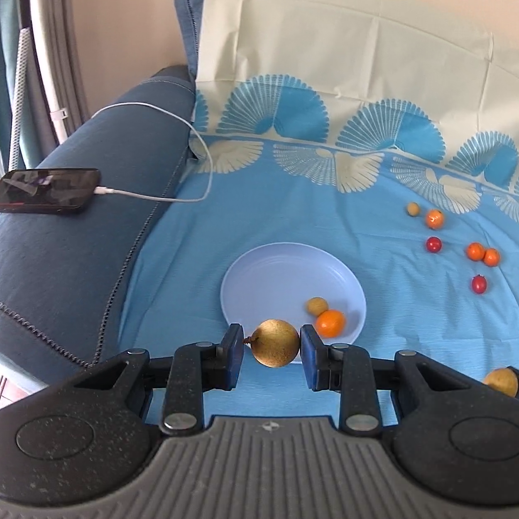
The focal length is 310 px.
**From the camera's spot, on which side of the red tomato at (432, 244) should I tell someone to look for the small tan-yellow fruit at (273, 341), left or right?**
left

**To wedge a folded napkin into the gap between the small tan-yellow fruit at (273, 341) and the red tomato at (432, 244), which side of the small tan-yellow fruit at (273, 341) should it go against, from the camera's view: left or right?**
right

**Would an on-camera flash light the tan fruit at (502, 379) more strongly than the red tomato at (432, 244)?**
yes

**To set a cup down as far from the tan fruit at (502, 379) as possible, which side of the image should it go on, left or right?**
left

